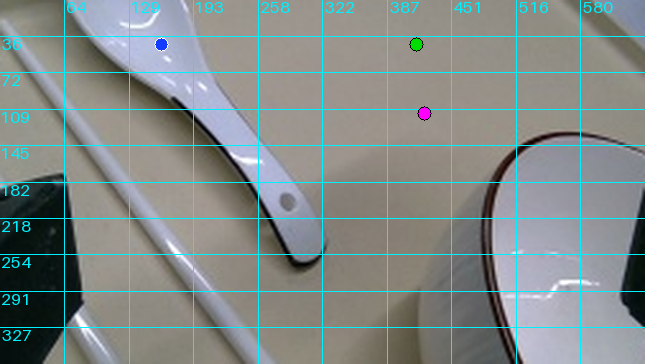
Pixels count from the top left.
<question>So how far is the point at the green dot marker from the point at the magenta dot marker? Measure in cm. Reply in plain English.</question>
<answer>They're about 4.5 centimeters apart.</answer>
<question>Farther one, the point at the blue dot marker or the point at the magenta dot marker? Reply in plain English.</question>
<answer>That would be the point at the magenta dot marker.</answer>
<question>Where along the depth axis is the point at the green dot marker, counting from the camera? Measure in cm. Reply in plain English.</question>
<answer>Roughly 27.2 centimeters from the viewpoint.</answer>
